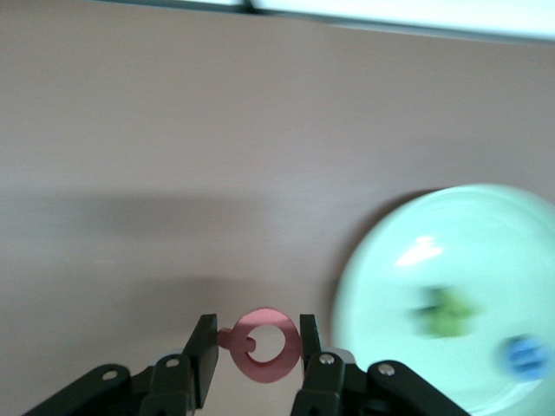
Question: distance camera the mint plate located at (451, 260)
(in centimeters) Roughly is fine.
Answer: Approx. 26 cm.

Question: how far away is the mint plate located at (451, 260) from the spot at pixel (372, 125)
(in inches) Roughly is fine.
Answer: Approx. 5 in.

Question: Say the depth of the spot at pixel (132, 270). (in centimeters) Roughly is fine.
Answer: Approx. 25 cm.

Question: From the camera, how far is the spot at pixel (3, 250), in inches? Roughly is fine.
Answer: Approx. 9 in.

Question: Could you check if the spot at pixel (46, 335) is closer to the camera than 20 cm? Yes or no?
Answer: No.

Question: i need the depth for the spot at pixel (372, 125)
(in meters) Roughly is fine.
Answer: Approx. 0.27 m.

